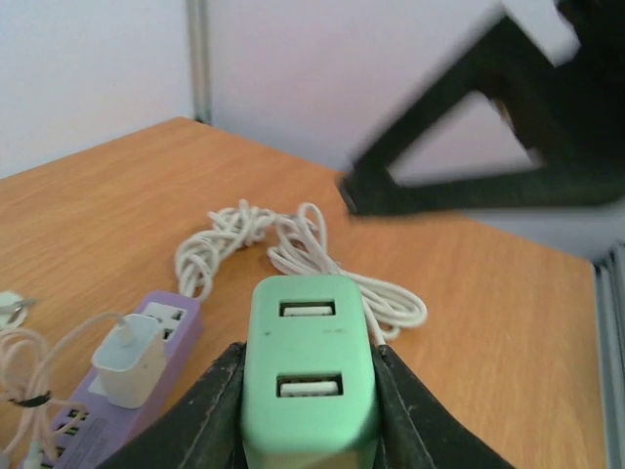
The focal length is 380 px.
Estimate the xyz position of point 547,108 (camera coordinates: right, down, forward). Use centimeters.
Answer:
(6.6, -3.4, 10.6)

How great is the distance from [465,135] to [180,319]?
0.442m

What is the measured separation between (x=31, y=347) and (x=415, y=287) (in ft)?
1.093

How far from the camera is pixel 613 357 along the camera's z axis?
35.9 centimetres

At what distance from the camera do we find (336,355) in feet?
0.249

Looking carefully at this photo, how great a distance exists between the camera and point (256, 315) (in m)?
0.084

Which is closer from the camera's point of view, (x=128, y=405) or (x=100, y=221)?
(x=128, y=405)

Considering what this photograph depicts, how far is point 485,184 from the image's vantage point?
10.2 centimetres

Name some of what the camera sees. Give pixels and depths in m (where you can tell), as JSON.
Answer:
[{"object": "coiled white cable", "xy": [294, 245]}, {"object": "purple power strip", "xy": [164, 390], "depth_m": 0.274}, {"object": "plug", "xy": [308, 371], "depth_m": 0.073}]

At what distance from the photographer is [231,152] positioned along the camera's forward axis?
2.028 feet

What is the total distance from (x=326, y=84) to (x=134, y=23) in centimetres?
30.7

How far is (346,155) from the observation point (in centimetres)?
65.0

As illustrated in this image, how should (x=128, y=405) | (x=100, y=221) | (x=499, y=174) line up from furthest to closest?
(x=100, y=221) > (x=128, y=405) > (x=499, y=174)

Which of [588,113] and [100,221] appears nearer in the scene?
[588,113]

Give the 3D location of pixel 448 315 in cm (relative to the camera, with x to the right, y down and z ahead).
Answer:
(13.9, 8.3, 38.0)

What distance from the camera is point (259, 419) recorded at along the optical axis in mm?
66

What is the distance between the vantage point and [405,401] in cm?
6.4

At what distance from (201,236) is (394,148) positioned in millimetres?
302
